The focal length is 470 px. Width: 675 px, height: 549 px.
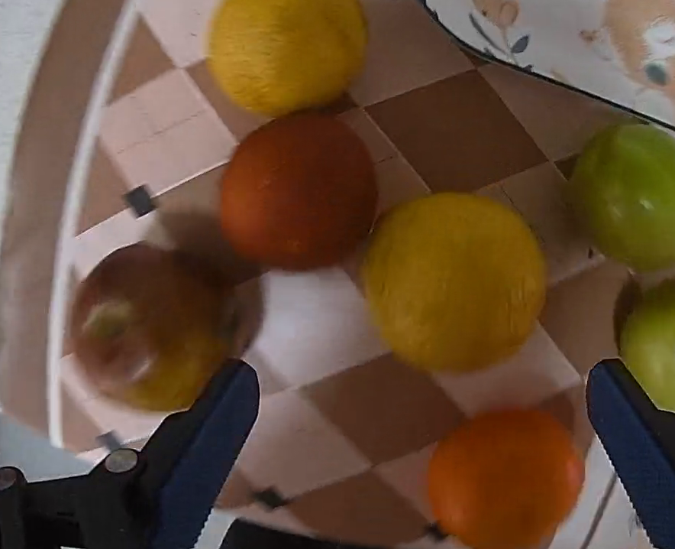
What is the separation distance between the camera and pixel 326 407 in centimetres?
19.9

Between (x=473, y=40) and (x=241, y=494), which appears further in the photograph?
(x=241, y=494)

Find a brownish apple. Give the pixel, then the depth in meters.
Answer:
(146,326), 0.143 meters

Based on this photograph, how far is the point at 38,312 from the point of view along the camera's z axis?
205 millimetres

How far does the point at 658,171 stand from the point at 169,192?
194mm

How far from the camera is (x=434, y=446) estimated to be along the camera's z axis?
0.199m

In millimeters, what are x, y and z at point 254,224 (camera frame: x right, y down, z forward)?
(-26, -15, 142)

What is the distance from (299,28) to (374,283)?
3.34 inches

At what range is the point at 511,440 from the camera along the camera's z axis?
0.522ft

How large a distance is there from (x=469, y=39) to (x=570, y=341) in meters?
0.136

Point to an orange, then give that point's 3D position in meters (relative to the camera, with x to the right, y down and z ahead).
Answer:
(505, 479), at (0.058, 0.076, 0.152)

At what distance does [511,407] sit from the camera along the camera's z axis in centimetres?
19.4

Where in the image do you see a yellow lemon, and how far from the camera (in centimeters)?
(452,280), 13.4 centimeters

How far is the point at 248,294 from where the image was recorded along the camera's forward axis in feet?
0.643

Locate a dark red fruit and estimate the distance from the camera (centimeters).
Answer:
[299, 189], 13.9 centimeters

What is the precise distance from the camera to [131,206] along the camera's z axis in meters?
0.195

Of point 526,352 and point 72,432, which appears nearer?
point 526,352

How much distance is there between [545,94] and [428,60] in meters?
0.053

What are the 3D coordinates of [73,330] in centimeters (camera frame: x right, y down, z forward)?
(-9.5, 2.1, 14.8)

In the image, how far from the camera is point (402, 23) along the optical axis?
0.178 meters

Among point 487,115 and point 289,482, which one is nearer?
point 487,115
